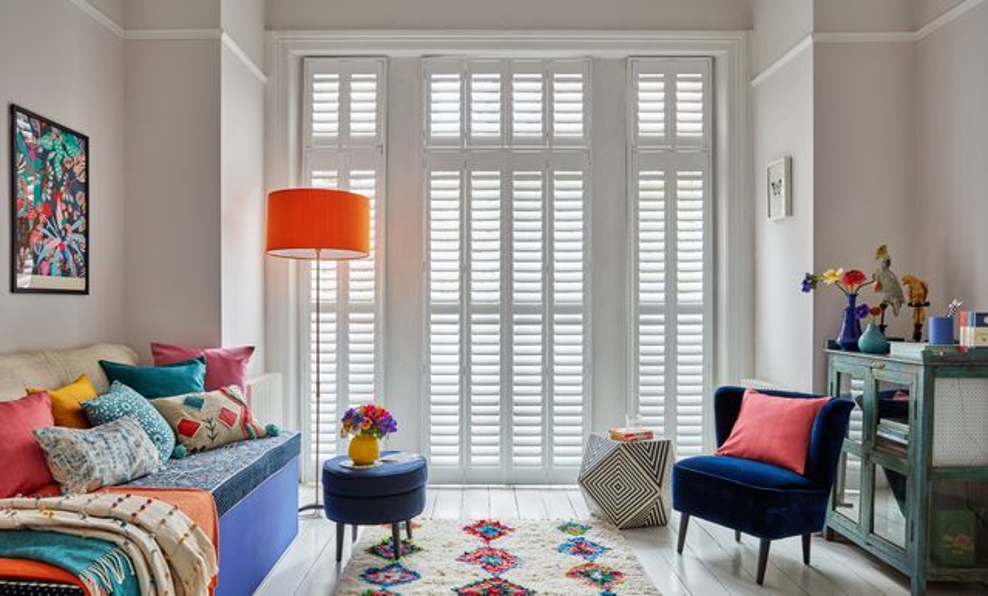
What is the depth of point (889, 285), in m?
3.043
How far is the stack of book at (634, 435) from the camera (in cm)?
336.9
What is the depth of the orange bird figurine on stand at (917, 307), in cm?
303.7
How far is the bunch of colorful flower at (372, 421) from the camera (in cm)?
283.0
